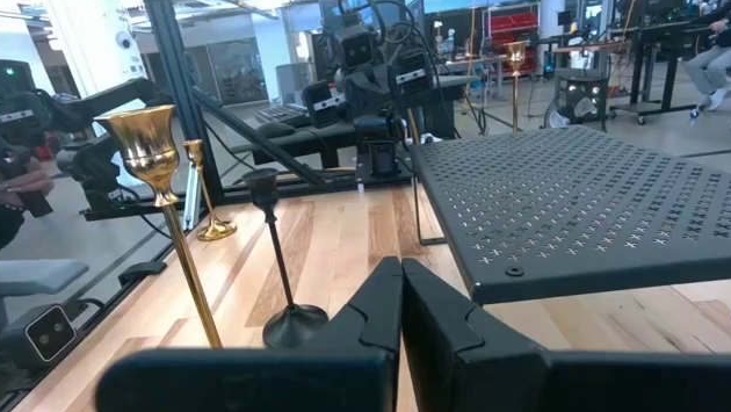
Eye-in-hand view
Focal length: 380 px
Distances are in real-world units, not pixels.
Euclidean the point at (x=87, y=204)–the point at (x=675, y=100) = 5.39 meters
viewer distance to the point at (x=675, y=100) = 4.17 meters
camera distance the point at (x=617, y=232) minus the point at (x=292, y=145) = -0.82 meters
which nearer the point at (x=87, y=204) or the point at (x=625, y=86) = the point at (x=87, y=204)
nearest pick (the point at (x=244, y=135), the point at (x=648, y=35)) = the point at (x=244, y=135)
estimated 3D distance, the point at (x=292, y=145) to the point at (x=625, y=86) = 4.62 meters
